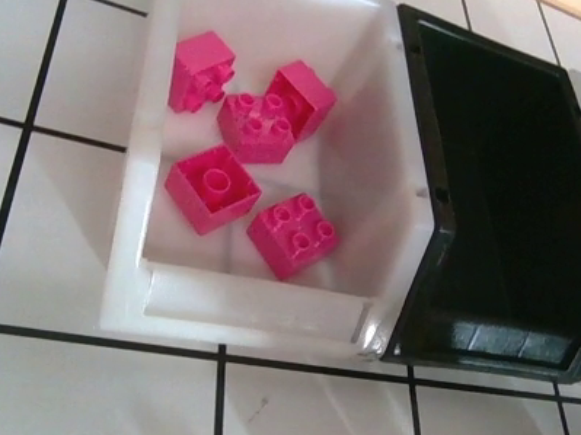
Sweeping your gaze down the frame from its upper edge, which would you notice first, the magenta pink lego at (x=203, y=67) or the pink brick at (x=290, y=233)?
the magenta pink lego

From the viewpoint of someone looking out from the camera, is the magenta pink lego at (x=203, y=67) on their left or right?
left

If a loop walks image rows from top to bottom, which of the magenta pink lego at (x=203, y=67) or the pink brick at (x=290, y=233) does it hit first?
the magenta pink lego

